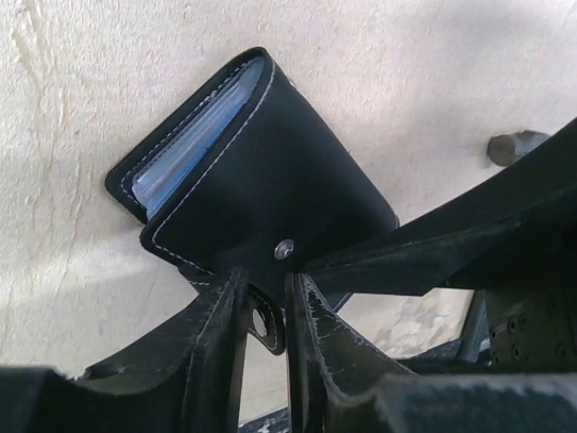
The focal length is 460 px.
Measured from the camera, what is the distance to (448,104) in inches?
8.87

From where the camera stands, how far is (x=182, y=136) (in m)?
0.154

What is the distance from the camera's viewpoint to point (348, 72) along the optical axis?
0.187m

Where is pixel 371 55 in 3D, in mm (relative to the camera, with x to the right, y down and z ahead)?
(35, -67, 190)

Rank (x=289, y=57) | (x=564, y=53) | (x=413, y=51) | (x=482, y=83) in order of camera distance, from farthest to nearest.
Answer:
(x=564, y=53)
(x=482, y=83)
(x=413, y=51)
(x=289, y=57)

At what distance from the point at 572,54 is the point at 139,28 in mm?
248

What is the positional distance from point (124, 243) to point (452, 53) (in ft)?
0.553

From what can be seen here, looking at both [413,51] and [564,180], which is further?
[413,51]

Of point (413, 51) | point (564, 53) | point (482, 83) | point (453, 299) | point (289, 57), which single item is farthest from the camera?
point (453, 299)

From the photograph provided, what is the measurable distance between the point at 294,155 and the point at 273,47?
1.61 inches

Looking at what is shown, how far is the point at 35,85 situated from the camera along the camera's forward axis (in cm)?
13.3

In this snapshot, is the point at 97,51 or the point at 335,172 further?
the point at 335,172

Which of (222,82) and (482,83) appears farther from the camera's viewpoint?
(482,83)

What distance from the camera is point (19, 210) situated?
0.144 metres

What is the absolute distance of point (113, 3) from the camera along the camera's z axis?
135mm

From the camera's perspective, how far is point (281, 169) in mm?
166

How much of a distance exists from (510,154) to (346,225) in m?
0.116

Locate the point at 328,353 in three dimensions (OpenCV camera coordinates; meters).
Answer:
(0.007, 0.024, 0.081)

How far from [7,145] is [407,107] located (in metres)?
0.162

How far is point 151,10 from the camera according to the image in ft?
0.462

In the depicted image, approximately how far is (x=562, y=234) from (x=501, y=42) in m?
0.127

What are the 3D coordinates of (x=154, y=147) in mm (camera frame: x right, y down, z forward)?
(-45, -23, 154)

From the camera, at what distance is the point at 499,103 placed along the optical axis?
245 mm
